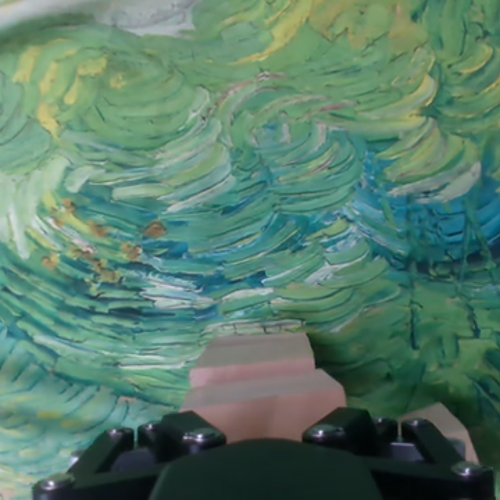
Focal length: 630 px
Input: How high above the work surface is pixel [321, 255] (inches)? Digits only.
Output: 0.0
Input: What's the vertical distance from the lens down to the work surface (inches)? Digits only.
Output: 15.8
